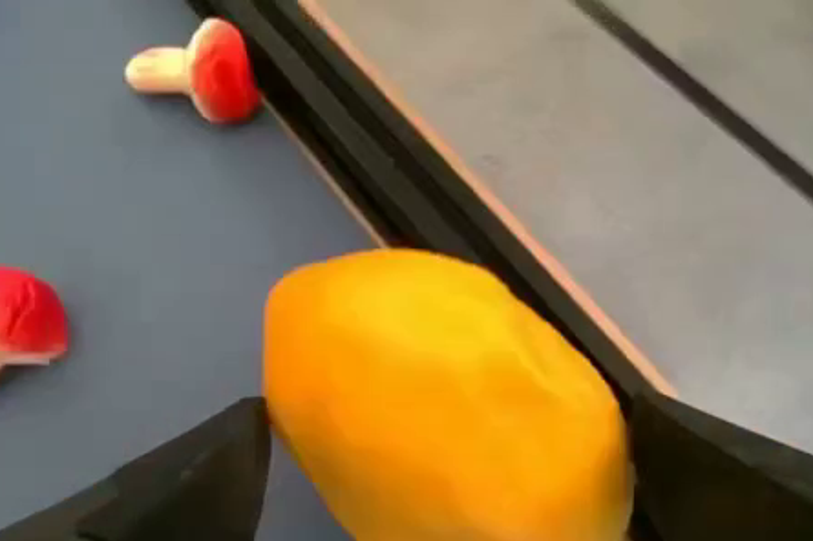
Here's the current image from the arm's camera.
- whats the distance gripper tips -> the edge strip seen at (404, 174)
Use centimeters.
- Around 7.7cm, I'd say.
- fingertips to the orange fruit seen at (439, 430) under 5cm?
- yep
